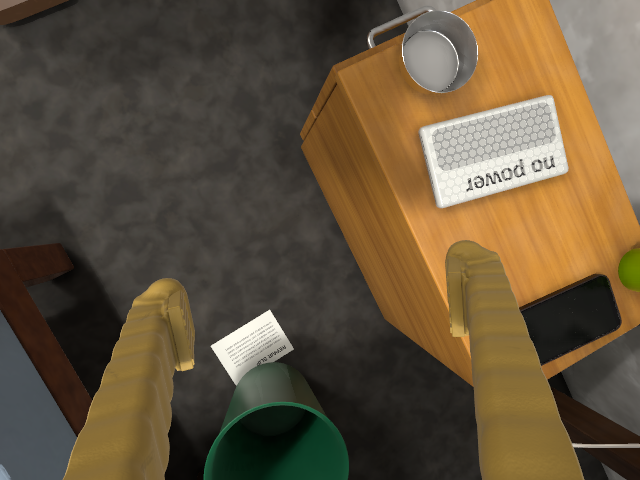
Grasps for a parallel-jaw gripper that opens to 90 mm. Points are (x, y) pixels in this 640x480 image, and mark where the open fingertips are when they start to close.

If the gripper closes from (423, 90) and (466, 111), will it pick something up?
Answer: No

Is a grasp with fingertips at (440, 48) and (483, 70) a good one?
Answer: Yes

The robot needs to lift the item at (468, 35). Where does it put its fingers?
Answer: [[438, 50], [476, 29]]

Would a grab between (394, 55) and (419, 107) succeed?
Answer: Yes

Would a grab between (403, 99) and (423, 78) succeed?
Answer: Yes

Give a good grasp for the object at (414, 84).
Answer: [[399, 94], [418, 75]]

